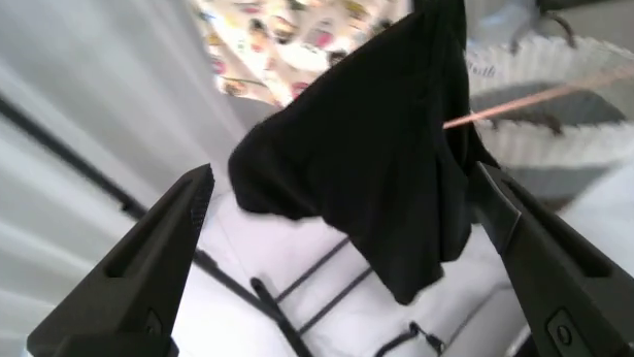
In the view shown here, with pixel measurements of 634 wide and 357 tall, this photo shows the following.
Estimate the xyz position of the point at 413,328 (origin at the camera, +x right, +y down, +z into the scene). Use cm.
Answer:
(26.0, 40.2, 88.7)

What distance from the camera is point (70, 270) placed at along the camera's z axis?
52.28 inches

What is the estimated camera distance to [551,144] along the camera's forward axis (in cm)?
79.9

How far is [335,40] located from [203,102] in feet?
2.819

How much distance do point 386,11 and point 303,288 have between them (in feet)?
3.142

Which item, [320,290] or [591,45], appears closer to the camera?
[591,45]

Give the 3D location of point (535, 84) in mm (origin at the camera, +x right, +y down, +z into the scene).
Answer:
(684, -295, 1045)

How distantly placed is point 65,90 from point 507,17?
6.667ft

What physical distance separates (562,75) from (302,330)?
1.117m

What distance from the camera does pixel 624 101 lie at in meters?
0.869

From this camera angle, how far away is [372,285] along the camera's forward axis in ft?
3.699

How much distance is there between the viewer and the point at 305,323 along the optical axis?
1107 millimetres

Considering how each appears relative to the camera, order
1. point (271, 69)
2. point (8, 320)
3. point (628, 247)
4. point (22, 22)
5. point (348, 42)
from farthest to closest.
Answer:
1. point (8, 320)
2. point (628, 247)
3. point (22, 22)
4. point (271, 69)
5. point (348, 42)

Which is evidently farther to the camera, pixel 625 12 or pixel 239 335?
pixel 625 12

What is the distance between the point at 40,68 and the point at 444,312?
1.380 meters

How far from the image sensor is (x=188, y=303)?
125.6 cm

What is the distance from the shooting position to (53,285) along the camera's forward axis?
123.8 cm

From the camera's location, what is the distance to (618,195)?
1077 millimetres

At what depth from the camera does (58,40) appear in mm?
919

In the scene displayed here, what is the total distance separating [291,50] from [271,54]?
59 mm

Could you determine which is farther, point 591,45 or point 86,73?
point 86,73

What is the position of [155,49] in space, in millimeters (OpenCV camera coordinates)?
(-525, -420, 1076)

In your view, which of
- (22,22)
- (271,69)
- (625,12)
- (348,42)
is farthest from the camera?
(625,12)
